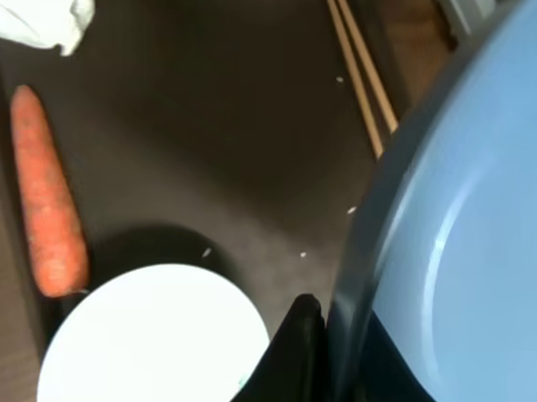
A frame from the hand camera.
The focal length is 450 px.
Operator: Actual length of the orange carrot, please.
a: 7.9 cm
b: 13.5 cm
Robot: b
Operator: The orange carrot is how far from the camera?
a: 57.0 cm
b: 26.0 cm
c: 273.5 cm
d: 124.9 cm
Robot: b
